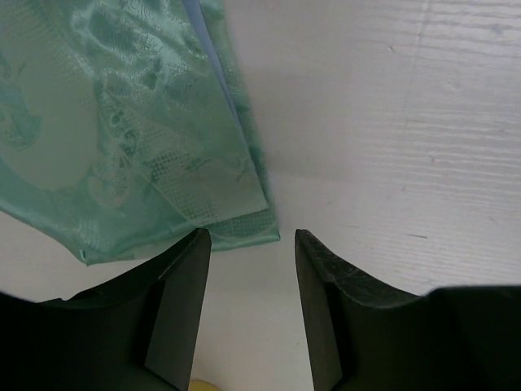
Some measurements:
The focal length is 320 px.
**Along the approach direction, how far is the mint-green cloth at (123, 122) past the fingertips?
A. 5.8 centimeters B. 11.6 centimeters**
A.

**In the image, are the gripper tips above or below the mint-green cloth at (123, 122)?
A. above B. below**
B.

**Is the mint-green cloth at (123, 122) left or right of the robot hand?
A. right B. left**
B.

